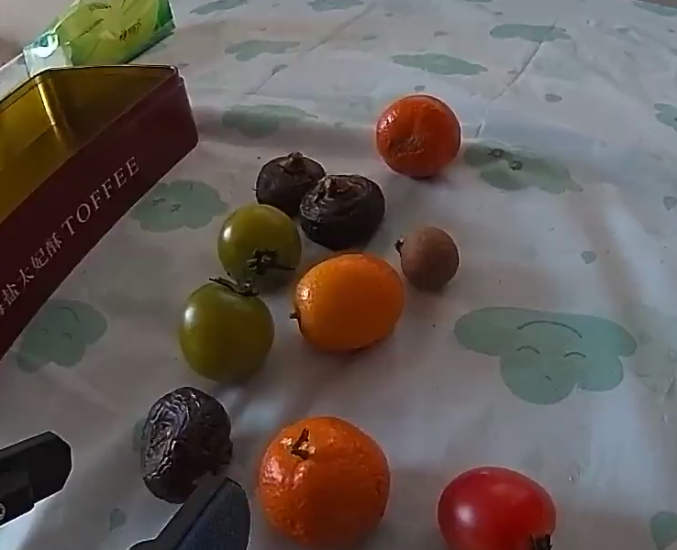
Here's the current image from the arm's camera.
From the viewpoint, the spot at pixel (234, 280) is farther than the spot at pixel (675, 435) by approximately 81 millimetres.
The camera is separated from the spot at pixel (224, 148) by 345 millimetres.
The camera depth at the spot at pixel (357, 373) is 209 millimetres.
The depth of the spot at pixel (375, 86) is 372 millimetres.
The camera is separated from the spot at pixel (221, 214) by 295 millimetres.
As the crow flies, the spot at pixel (234, 280) to the spot at pixel (224, 148) is 131 millimetres.
